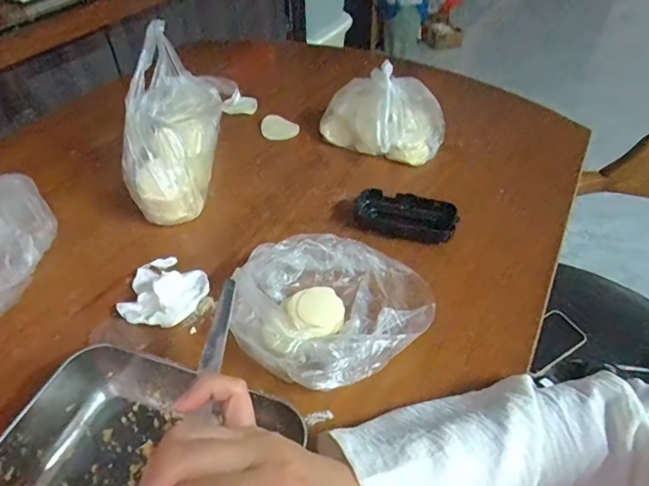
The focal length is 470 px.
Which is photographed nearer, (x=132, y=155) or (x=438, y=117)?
(x=132, y=155)

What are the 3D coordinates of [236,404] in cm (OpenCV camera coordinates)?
(-4.9, 9.0, 26.4)

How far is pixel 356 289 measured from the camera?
460 mm

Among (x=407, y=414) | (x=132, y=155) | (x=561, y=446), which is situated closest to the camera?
(x=561, y=446)

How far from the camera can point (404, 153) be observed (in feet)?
2.00

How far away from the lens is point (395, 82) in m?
0.59

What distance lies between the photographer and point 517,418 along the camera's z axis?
0.31 metres

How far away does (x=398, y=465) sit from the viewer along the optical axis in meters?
0.27

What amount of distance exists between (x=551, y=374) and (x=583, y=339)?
9.6cm

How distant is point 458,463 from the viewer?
282 millimetres

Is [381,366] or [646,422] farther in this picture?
[381,366]

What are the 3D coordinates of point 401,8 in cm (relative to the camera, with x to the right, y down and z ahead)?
(41.4, -126.0, 254.5)

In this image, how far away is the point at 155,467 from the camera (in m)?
0.21

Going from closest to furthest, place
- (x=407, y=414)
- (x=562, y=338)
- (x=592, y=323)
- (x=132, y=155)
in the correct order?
(x=407, y=414)
(x=132, y=155)
(x=562, y=338)
(x=592, y=323)

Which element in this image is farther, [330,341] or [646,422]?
[330,341]

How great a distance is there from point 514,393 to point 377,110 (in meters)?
0.39

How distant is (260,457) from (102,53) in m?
0.83

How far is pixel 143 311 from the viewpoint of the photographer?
0.43 metres

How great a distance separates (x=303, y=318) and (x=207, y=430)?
0.639ft

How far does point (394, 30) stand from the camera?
103.50 inches

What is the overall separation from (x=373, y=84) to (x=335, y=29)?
1416mm

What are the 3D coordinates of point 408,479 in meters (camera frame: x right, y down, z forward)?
(0.048, 0.136, 0.271)

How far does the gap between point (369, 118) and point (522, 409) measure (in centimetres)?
40.6
